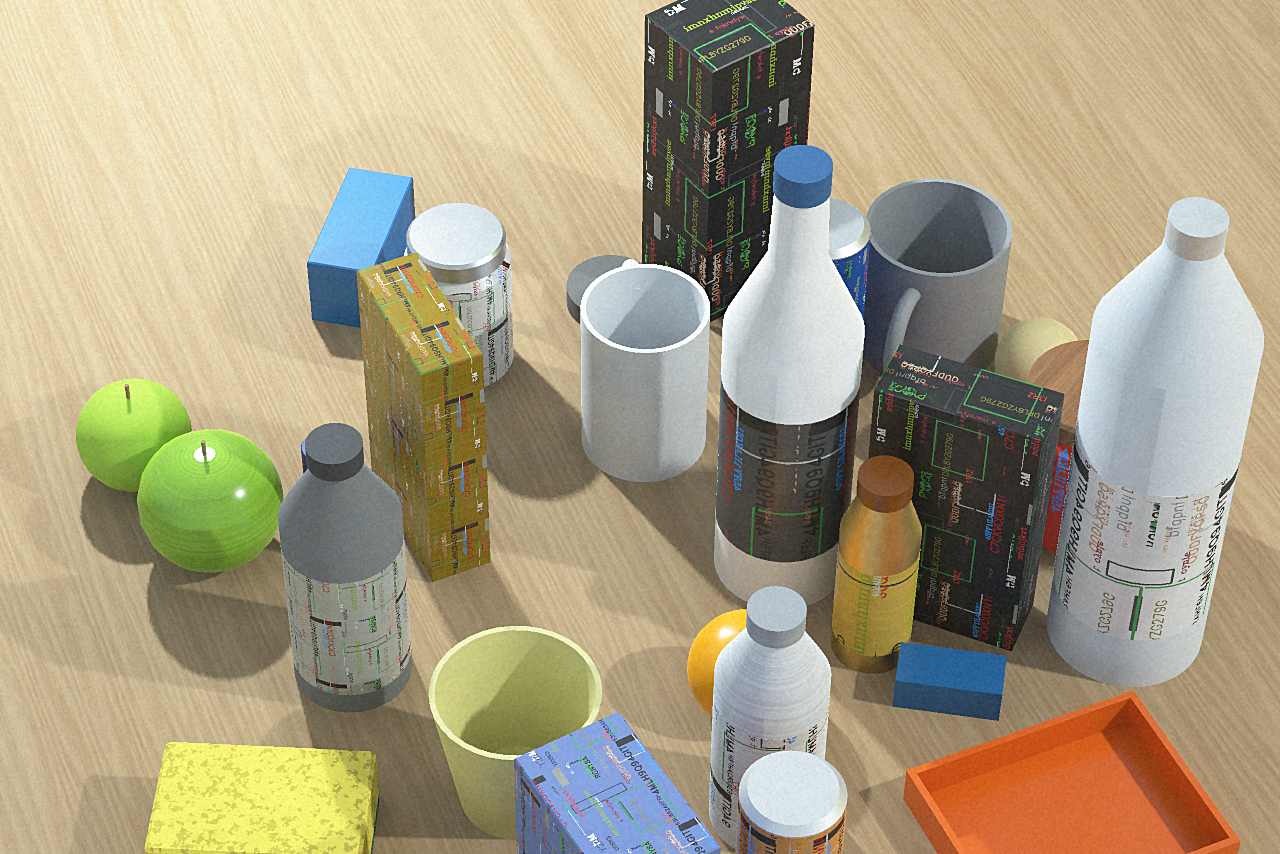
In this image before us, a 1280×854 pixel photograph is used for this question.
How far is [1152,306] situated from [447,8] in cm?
74.5

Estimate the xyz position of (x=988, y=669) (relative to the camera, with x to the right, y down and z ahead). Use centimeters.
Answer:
(19.2, 13.3, 172.4)

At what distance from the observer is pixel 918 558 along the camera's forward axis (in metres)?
1.70

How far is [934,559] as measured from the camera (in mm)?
1737

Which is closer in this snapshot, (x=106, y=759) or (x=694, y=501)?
(x=106, y=759)

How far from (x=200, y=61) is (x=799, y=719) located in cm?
76.8

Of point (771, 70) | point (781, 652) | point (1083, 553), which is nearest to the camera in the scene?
point (781, 652)

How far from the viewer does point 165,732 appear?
1717 millimetres

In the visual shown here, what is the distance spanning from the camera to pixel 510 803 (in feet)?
5.37

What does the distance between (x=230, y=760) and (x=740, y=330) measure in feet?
1.16

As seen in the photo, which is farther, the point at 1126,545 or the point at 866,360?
the point at 866,360

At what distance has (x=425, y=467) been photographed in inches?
68.05

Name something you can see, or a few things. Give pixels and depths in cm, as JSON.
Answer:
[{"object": "bottle", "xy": [345, 577], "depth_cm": 164.9}]

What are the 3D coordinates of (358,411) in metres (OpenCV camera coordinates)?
(-0.170, -0.009, 1.892)

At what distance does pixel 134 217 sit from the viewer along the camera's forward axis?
6.602ft

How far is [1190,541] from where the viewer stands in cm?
166.5

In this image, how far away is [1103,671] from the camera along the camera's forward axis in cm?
174.2

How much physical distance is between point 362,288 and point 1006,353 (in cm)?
39.9
